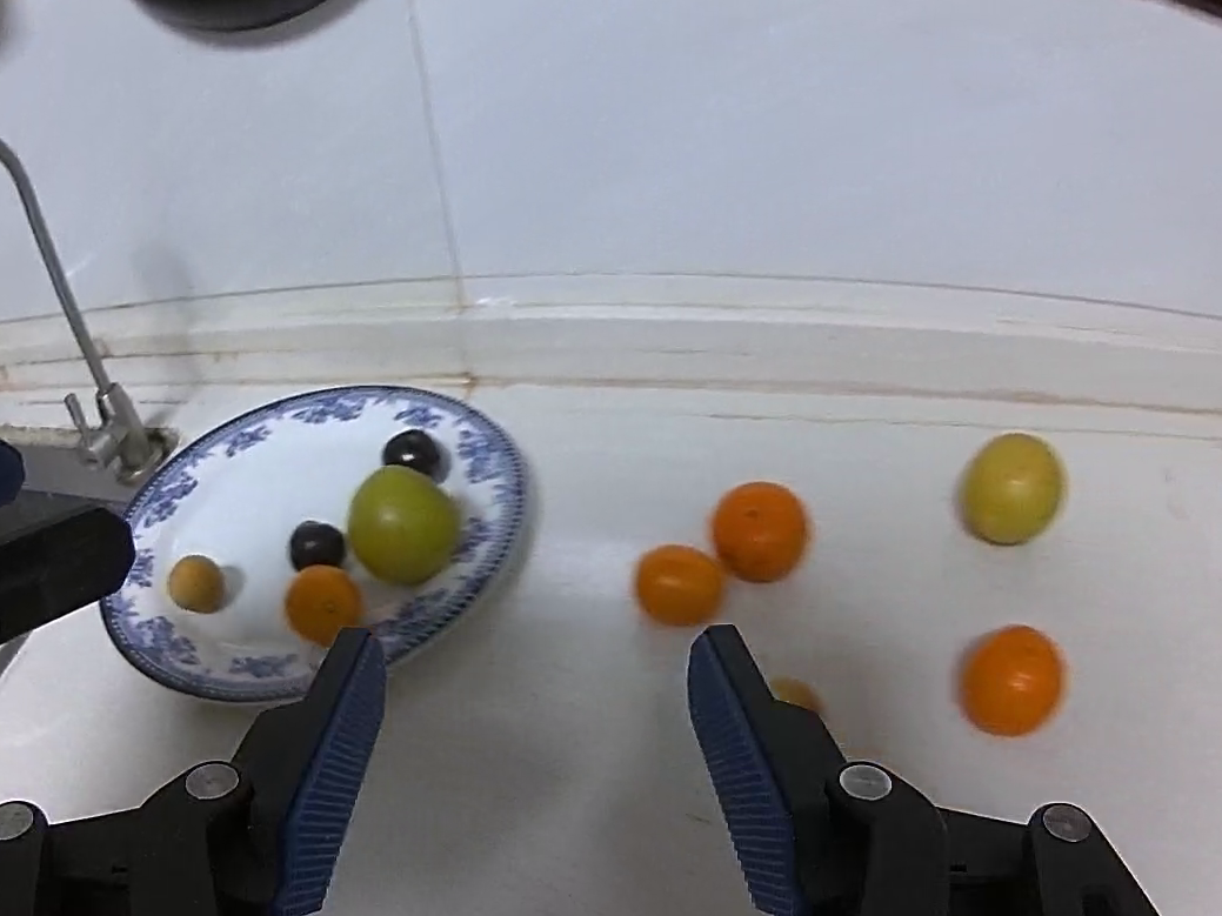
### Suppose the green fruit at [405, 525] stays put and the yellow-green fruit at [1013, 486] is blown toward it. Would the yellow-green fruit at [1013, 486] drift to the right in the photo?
No

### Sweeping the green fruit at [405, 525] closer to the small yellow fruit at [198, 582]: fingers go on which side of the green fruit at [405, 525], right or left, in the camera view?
Right

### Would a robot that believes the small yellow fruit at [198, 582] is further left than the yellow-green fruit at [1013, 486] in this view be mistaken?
No

